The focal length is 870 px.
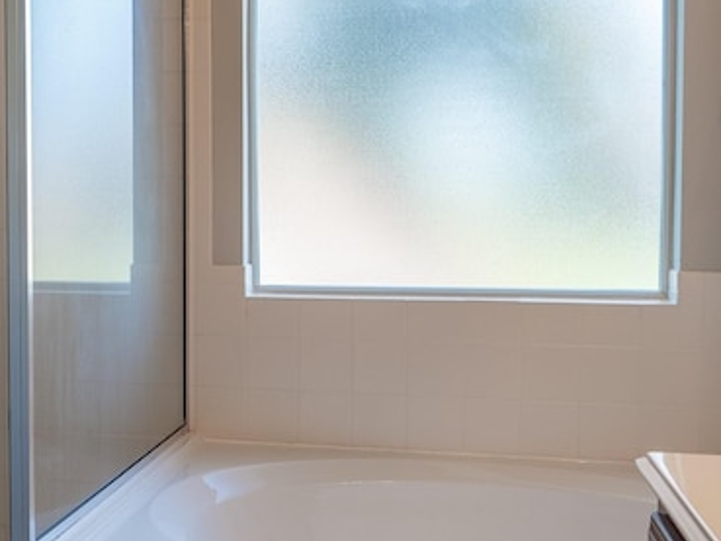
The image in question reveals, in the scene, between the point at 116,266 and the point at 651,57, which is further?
the point at 651,57

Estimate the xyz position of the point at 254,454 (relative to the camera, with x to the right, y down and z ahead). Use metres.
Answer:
(-0.30, 0.52, 2.44)

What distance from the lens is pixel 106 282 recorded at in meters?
2.03

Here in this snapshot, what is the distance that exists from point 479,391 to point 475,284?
305 mm

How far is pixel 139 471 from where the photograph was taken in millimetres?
2173

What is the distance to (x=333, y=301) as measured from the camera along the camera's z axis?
98.2 inches

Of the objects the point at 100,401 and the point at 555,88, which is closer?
the point at 100,401

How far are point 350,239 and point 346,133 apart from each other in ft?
1.02

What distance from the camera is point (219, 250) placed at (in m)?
2.53

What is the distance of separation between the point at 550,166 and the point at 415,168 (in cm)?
37

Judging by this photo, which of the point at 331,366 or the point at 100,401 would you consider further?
the point at 331,366

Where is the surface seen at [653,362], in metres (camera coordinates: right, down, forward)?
(0.78, 0.24, 2.43)

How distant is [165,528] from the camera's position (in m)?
1.94

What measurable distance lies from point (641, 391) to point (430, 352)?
0.56m

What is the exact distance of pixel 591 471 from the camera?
7.85 ft

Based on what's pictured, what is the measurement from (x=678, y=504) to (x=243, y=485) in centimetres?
148

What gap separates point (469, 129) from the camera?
251cm

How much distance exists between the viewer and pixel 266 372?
8.29ft

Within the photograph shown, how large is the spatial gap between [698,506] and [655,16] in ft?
5.99

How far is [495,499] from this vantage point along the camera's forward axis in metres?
2.28

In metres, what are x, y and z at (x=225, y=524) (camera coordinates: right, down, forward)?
(-0.34, 0.63, 2.15)
